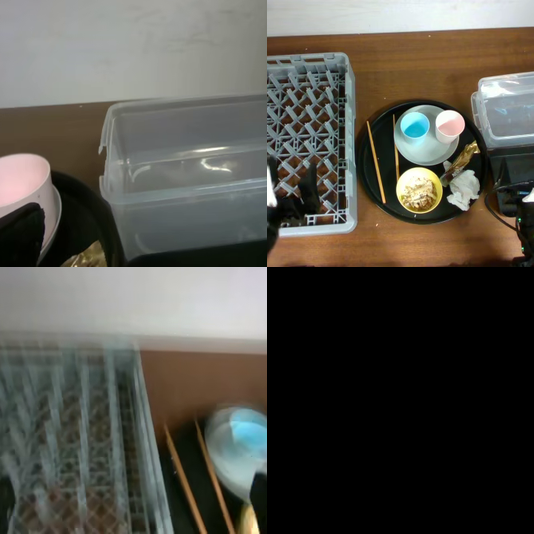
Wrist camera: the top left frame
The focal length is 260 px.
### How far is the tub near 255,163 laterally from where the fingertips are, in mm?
137 mm to the right.

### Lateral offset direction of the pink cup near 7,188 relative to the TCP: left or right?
Left.

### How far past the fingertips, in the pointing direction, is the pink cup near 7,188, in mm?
~140 mm.

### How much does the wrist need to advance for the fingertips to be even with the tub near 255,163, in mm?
~264 mm.

